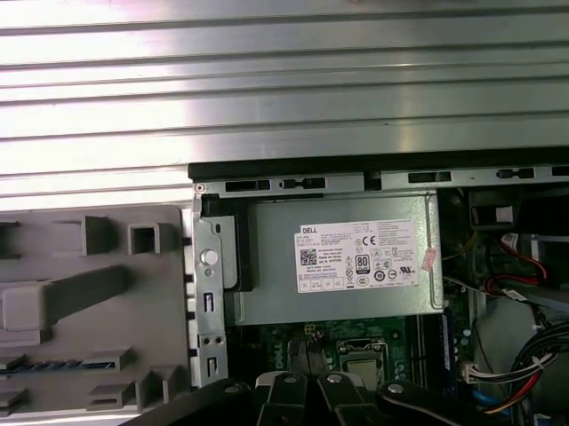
3D dist the power supply at (341,258) to the spot at pixel (486,127) (millimeters): 281
the power supply at (341,258) distance to camera (millimeters): 222
depth reading for the holder at (160,267) (millimeters): 371
distance between the spot at pixel (36,41) and the spot at pixel (207,399) (millimeters): 449
3D distance between the spot at pixel (392,196) and the holder at (160,267) (millimeters): 257
lens-to-spot at pixel (492,106) distance (millimeters): 389
closer to camera (the spot at pixel (459,175) vs the spot at pixel (486,127)): spot at pixel (459,175)
farther of the spot at pixel (71,104) and the spot at pixel (207,399): spot at pixel (71,104)
